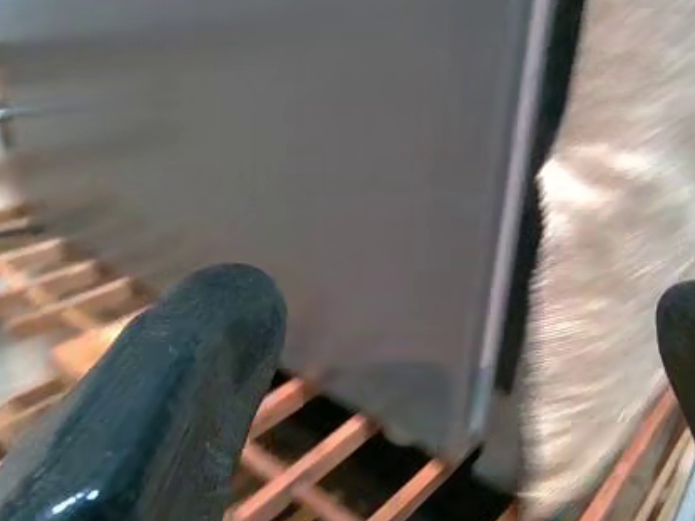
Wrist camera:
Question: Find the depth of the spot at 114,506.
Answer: 5.9 centimeters

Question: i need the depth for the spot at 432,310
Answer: 30.1 centimeters

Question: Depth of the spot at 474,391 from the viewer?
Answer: 30.3 centimeters

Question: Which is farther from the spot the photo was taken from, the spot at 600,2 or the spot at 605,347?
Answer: The spot at 605,347

